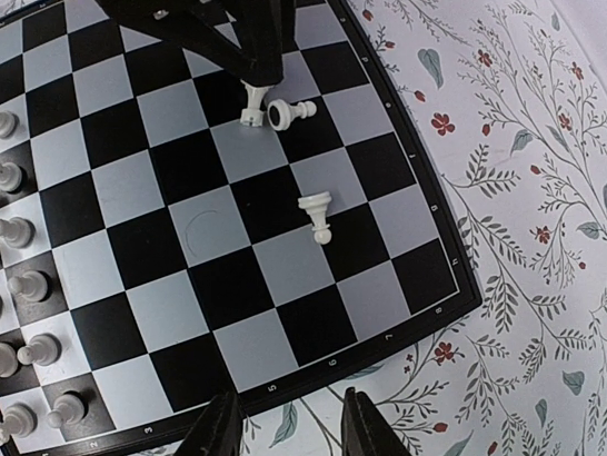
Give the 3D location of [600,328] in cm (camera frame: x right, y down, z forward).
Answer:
(24.0, 8.2, 23.4)

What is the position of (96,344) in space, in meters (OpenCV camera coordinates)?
(-0.098, 0.056, 0.156)

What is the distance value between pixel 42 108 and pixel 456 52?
10.82 inches

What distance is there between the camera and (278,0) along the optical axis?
4.71 inches

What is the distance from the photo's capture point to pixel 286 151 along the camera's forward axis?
188mm

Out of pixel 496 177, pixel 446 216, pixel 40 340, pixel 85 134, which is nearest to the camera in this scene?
pixel 40 340

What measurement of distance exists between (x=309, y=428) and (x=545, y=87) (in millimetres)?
308

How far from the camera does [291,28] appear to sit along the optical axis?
0.556 feet

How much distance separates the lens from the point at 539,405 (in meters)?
0.213

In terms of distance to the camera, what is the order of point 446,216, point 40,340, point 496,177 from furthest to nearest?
point 496,177 → point 446,216 → point 40,340

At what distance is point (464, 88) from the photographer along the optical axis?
0.782ft

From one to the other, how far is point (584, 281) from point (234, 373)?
259 mm

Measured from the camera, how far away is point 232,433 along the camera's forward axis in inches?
3.34

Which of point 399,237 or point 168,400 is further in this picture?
point 399,237

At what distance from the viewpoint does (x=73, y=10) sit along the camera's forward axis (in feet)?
0.587

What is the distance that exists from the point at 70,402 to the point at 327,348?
0.129 metres

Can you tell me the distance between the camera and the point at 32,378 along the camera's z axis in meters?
0.146

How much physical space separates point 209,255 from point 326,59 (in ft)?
0.414

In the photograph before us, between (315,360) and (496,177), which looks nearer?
(315,360)

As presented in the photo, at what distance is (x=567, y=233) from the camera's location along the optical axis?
23.9 cm

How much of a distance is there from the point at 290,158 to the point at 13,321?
0.167 meters

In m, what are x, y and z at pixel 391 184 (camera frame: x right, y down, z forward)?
(0.047, -0.023, 0.197)

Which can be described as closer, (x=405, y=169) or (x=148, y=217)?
(x=148, y=217)
